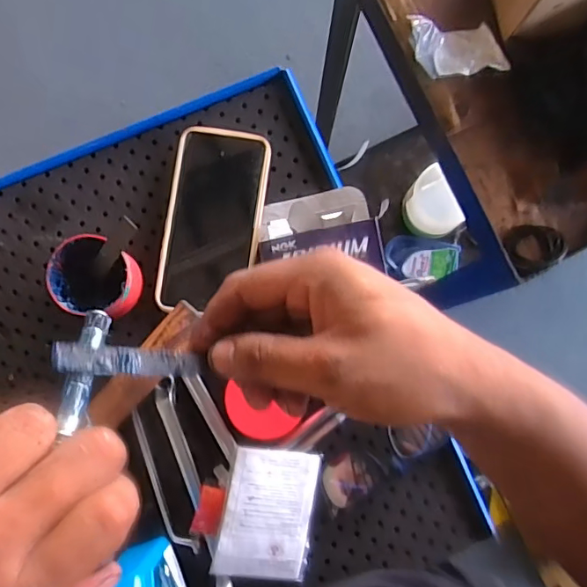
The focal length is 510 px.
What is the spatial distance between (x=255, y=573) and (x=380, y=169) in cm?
127.5

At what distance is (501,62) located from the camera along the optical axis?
0.65 meters

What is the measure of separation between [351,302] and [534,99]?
22.27 inches

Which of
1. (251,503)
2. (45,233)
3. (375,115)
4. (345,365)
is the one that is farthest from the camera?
(375,115)

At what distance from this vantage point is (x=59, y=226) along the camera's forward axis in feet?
1.52

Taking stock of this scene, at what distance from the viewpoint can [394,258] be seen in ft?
4.62

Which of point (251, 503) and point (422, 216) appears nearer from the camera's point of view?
point (251, 503)

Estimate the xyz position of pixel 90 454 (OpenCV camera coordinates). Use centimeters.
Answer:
(-7.5, 5.9, 18.1)

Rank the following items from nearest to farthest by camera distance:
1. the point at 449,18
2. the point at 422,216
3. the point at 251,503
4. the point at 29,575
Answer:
the point at 29,575
the point at 251,503
the point at 449,18
the point at 422,216

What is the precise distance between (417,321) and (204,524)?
30.3cm

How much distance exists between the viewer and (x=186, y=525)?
42.2 cm

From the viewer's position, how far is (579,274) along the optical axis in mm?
1653

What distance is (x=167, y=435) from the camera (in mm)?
426

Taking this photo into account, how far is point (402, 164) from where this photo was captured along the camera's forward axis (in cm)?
146.4

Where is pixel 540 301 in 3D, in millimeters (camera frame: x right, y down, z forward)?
(865, 32, 1788)

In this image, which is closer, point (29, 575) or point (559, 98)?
point (29, 575)

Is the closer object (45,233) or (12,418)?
(12,418)

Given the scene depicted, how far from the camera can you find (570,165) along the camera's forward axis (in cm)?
63.1

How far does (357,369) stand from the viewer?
0.21 metres

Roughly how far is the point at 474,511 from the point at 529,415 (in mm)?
251

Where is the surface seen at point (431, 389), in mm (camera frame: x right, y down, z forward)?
(58, 41, 212)

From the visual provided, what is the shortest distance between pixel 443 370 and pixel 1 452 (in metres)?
0.17

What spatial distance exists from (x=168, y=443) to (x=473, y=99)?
0.56m
